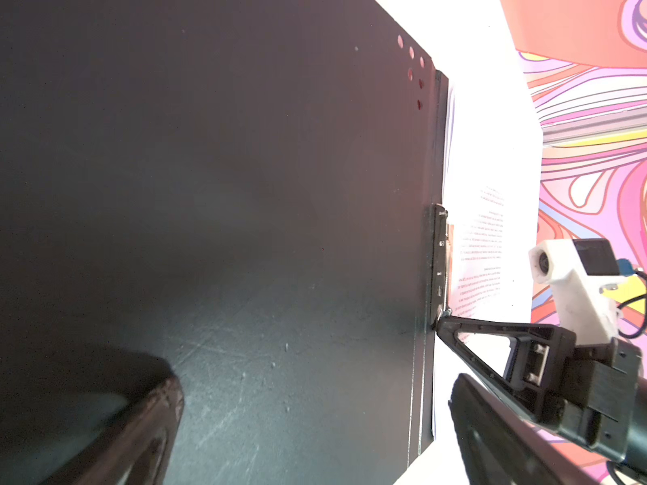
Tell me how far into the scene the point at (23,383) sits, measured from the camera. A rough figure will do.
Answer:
About 3 inches.
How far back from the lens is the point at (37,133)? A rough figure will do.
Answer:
That's 3 inches.
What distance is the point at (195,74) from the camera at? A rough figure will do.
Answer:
Looks like 4 inches.
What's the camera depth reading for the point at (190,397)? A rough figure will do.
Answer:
I'd estimate 4 inches.
